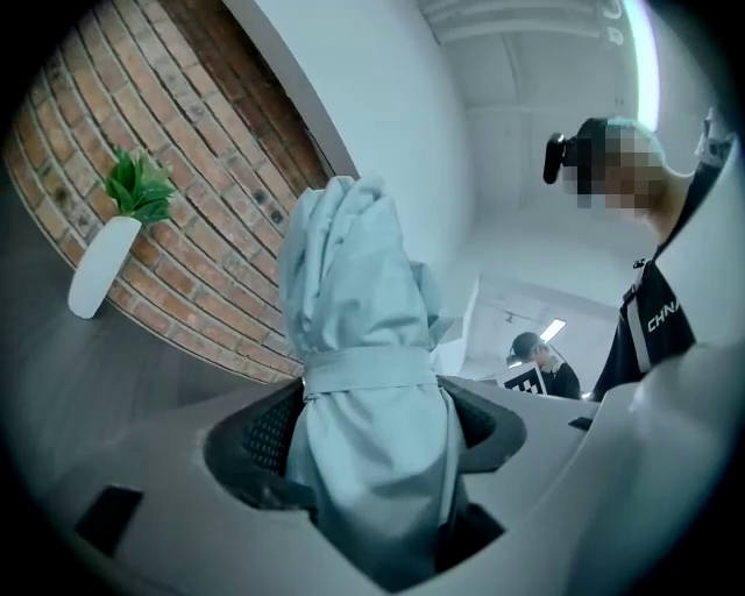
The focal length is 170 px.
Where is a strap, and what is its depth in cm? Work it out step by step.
Location: (376, 367)
Endpoints: (365, 347), (370, 389)
Size in the image = sqrt((370 - 365)^2 + (389 - 347)^2) = 42 px
Real size: about 2.4 cm
Depth = focal length * real size / size in the image = 170 * 2.4 / 42 = 9.7 cm
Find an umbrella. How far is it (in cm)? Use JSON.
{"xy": [376, 446], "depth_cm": 7.2}
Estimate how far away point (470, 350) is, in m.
4.706
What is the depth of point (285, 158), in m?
0.406
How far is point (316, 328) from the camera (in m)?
0.099
